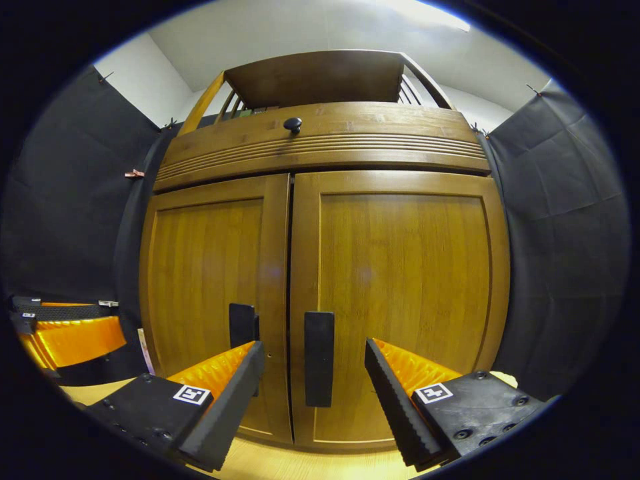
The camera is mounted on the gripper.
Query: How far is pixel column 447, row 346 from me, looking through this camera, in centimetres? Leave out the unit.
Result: 19.1
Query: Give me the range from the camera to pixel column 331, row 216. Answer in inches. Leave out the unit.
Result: 9.5
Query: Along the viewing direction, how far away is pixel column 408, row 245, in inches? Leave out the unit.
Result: 8.8
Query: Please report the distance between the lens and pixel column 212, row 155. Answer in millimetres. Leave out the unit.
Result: 293
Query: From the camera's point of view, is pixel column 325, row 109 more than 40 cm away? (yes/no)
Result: no
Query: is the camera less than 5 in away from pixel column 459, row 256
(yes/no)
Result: no
